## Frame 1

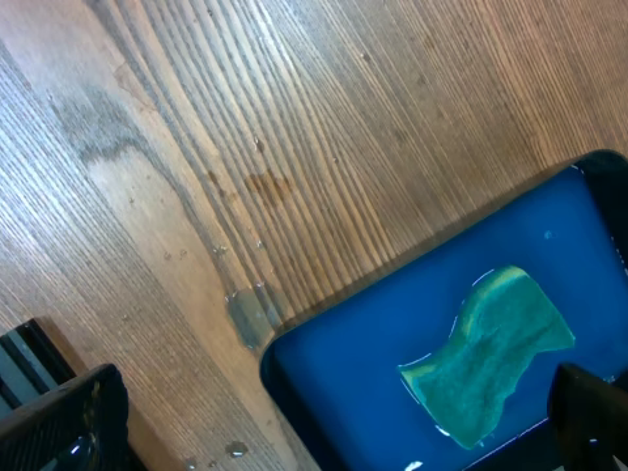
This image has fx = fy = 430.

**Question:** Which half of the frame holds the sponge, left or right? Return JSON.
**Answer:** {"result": "right"}

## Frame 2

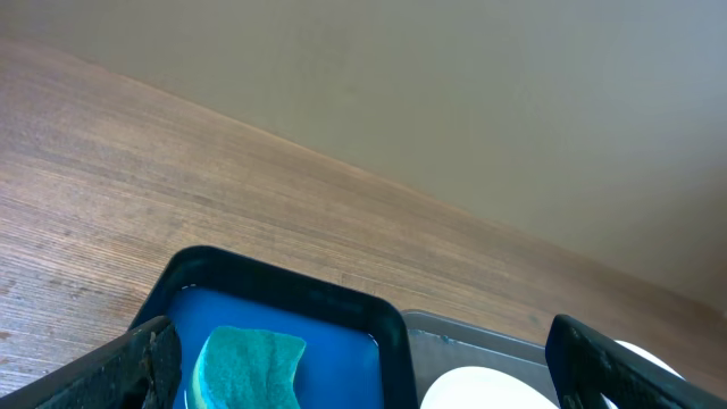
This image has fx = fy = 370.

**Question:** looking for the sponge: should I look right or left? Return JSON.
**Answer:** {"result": "left"}

